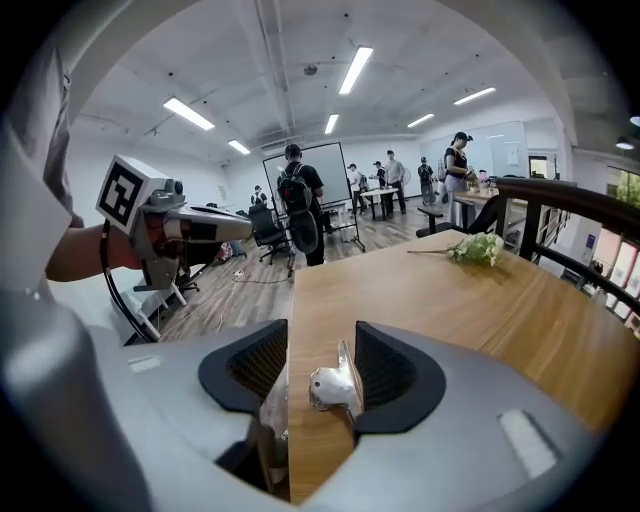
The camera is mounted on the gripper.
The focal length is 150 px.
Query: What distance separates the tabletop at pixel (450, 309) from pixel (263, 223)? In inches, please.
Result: Estimated: 124.5 in.
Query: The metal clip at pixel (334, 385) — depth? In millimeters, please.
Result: Estimated at 184 mm.
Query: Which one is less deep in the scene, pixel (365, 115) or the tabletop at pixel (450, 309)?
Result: Should be the tabletop at pixel (450, 309).
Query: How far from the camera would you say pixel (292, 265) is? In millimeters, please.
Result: Pixel (292, 265) sits about 2641 mm away.
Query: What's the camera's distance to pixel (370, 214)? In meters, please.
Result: It's about 4.556 m away.
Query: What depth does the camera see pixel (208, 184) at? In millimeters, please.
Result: Estimated at 4231 mm.
